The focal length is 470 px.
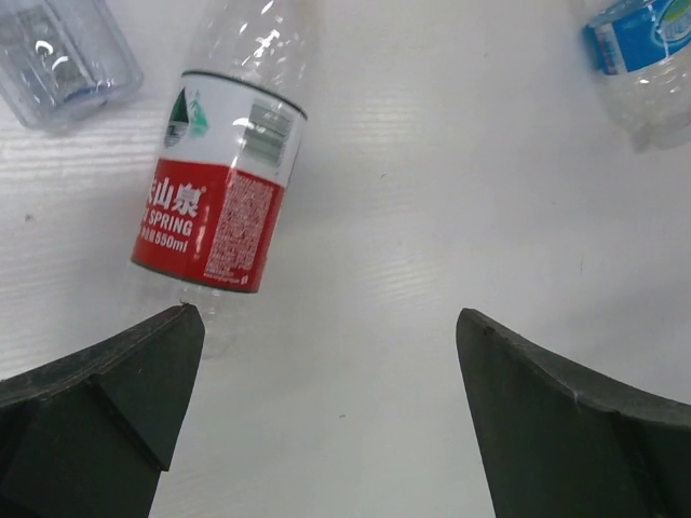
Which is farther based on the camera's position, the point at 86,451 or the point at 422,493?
the point at 422,493

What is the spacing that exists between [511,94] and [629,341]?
0.267m

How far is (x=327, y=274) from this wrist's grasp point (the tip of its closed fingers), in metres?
0.151

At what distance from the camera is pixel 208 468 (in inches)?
11.22

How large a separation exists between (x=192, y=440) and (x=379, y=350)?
0.435ft

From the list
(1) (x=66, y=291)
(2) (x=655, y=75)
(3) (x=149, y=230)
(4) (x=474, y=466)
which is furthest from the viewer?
(4) (x=474, y=466)

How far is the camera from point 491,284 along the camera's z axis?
1.175ft

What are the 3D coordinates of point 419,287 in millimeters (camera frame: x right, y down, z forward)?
(52, 20, 331)

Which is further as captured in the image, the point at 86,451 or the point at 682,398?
the point at 682,398

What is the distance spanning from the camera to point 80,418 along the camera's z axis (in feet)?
0.269

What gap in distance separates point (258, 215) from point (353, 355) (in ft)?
0.462

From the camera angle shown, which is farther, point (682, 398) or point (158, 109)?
point (682, 398)

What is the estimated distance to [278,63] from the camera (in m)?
0.268

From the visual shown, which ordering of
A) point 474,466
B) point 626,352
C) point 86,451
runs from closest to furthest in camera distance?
point 86,451 < point 474,466 < point 626,352

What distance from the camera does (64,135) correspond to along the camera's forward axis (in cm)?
23.0

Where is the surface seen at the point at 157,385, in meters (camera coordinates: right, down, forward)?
(-0.046, 0.031, 0.114)

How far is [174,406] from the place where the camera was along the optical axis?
126 millimetres

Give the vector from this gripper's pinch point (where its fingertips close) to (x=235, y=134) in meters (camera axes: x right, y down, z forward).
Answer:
(-0.042, -0.072, 0.055)

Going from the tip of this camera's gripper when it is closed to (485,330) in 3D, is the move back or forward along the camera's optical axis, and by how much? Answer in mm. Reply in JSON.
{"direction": "back", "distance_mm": 30}

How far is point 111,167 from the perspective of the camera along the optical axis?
0.788 ft

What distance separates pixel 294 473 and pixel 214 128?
0.228 m

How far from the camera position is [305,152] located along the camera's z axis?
282 millimetres

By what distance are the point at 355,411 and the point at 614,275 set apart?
0.268 meters

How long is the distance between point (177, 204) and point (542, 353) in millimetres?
160

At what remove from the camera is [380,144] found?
0.302 meters

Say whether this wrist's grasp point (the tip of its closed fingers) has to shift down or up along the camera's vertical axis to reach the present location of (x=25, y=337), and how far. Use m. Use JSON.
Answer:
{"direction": "down", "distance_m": 0.022}

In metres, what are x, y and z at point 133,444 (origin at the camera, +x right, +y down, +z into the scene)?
(-0.047, 0.041, 0.102)
